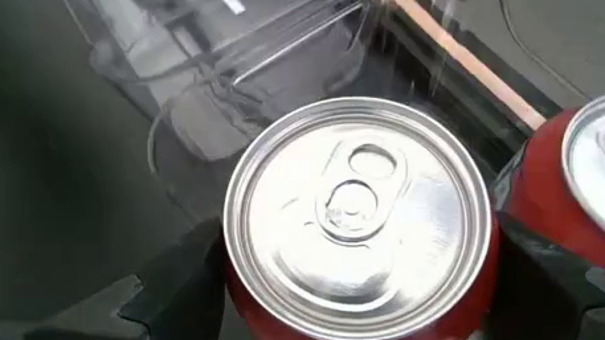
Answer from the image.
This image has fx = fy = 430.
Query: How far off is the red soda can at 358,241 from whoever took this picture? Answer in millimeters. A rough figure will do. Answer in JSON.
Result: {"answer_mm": 87}
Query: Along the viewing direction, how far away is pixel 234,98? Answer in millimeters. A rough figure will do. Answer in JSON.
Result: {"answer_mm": 298}
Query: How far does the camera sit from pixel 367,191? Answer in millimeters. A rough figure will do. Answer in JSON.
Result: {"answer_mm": 92}
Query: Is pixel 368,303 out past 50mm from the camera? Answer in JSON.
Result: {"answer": true}
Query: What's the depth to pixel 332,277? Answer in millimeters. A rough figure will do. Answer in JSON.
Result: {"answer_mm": 84}
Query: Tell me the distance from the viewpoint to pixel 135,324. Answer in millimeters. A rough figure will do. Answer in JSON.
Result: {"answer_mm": 58}
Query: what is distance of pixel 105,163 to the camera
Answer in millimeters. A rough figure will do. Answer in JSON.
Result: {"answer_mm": 286}
